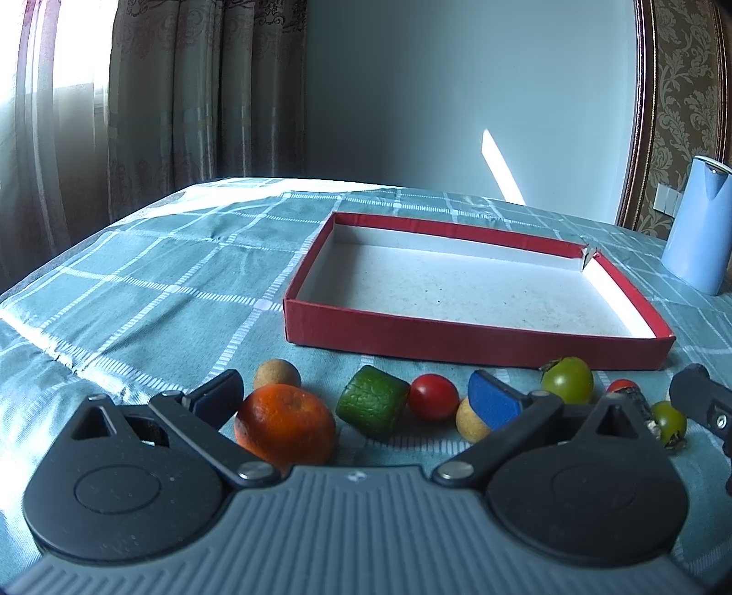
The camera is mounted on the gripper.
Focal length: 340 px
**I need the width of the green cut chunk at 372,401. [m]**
0.029 meters

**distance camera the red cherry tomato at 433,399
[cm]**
16.4 centimeters

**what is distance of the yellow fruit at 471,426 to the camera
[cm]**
15.1 centimeters

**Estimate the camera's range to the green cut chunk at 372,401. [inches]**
6.0 inches

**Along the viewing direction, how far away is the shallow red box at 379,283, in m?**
0.294 meters

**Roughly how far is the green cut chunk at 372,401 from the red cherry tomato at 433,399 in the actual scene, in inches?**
1.3 inches

